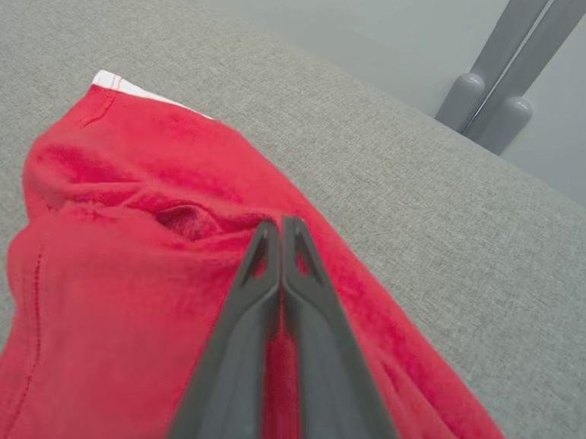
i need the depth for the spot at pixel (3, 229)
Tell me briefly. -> It's about 18.1cm away.
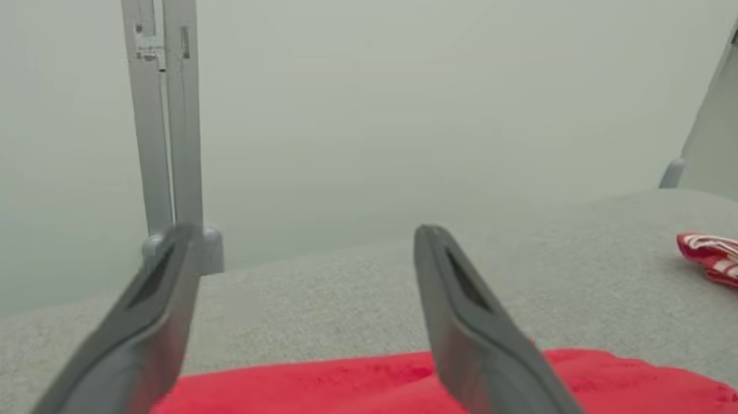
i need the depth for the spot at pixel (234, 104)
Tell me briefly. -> It's about 63.8cm away.
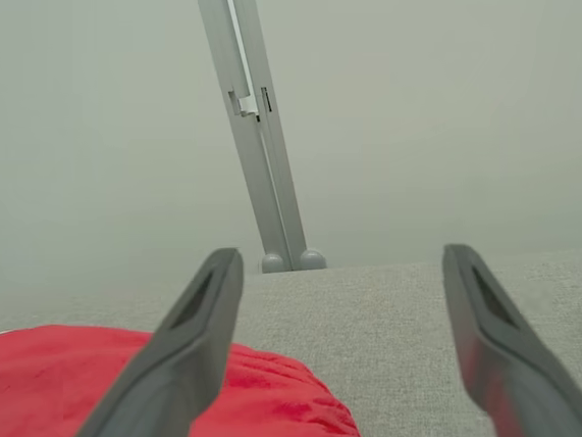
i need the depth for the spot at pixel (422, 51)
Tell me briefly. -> It's about 65.3cm away.
